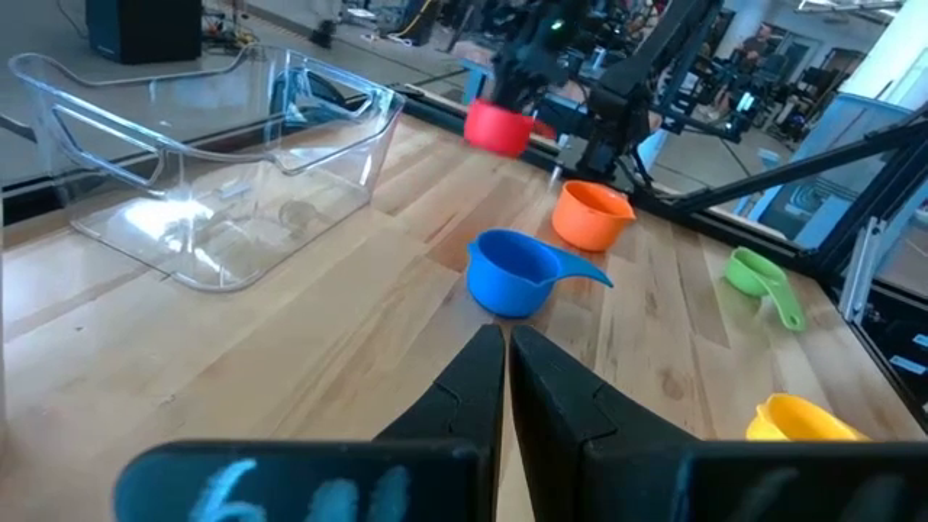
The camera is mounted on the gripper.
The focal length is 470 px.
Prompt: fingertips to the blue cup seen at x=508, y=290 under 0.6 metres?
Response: Yes

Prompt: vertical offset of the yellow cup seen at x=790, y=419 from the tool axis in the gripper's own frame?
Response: Down 0.168 metres

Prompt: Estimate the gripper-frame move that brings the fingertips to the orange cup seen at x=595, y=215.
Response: Right 0.126 metres / down 0.067 metres / forward 0.397 metres

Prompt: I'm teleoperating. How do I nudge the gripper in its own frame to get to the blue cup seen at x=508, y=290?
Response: Right 0.021 metres / down 0.090 metres / forward 0.245 metres

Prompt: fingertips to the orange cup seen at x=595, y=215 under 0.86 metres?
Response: Yes

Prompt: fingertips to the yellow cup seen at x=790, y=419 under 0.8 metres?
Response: Yes

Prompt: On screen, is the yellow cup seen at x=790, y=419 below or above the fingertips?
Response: Below

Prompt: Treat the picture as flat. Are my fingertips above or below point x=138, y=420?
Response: Above

